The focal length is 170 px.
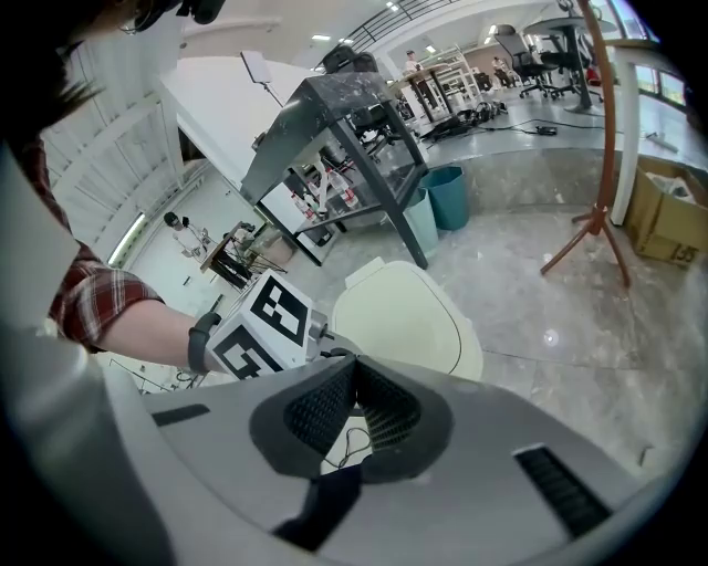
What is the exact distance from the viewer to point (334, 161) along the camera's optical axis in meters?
2.179

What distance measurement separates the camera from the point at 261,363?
0.106m

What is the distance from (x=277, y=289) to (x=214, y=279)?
5462 millimetres

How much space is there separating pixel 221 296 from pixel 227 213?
2.439 metres

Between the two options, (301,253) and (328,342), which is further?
(301,253)

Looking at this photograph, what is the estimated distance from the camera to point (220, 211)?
3.900 meters

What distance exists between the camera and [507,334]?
1.408 feet

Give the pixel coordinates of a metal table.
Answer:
(331, 121)

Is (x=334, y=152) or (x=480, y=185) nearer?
(x=480, y=185)

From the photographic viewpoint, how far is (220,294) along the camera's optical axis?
4.081 m

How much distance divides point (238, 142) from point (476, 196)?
85.40 inches

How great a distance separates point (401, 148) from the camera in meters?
1.624

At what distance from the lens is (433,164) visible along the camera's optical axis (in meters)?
0.806

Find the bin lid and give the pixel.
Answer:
(404, 314)

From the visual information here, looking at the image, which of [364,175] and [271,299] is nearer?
[271,299]

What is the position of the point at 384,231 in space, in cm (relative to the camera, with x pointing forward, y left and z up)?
(125.7, -22.6, 34.7)

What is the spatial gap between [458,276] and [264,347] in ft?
2.531

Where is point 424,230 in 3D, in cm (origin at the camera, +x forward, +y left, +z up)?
(75.7, -33.3, 22.2)

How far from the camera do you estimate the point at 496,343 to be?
0.438 m
